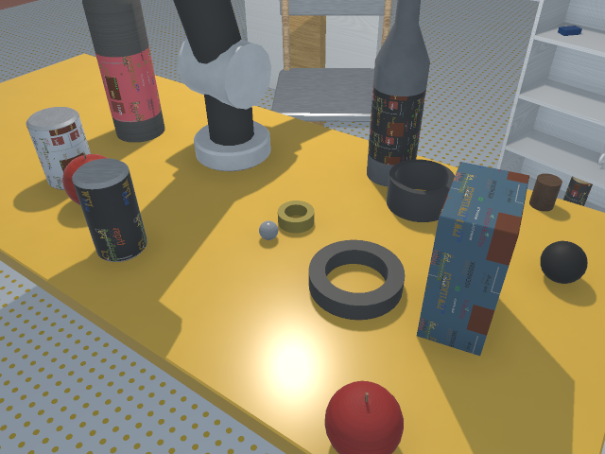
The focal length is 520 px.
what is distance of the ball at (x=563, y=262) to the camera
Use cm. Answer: 60.3
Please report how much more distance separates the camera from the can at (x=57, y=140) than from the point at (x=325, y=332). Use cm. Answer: 17.6
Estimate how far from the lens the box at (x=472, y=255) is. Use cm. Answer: 47.9
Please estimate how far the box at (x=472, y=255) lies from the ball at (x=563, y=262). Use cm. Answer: 19.4
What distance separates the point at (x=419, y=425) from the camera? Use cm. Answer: 48.8
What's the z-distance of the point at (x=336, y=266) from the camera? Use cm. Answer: 66.0
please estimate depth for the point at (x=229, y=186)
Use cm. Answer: 81.2
